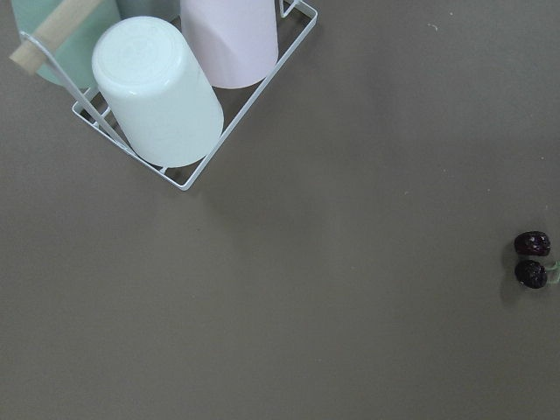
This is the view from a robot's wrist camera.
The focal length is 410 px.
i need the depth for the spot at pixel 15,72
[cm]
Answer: 39.7cm from the camera.
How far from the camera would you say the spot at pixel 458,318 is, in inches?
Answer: Roughly 14.9in from the viewpoint.
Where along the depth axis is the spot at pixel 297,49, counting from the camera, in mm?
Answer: 420mm from the camera.
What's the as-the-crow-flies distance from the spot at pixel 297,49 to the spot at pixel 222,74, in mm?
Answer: 150mm or so.
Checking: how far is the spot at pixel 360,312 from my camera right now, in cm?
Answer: That's 37.5cm.
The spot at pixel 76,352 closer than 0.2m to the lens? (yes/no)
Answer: no
